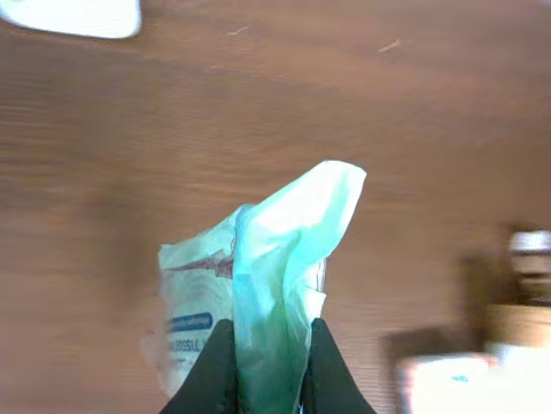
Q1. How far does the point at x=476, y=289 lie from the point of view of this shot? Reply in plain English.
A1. Depth: 297 mm.

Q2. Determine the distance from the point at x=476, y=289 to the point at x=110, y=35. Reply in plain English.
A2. Close to 336 mm.

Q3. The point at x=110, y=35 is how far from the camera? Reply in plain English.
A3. 261 mm, roughly.

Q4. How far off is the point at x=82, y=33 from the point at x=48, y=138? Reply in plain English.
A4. It's about 82 mm.

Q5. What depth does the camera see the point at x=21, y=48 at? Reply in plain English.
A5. Depth: 246 mm.

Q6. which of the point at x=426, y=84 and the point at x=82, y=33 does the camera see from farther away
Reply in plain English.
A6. It's the point at x=426, y=84.

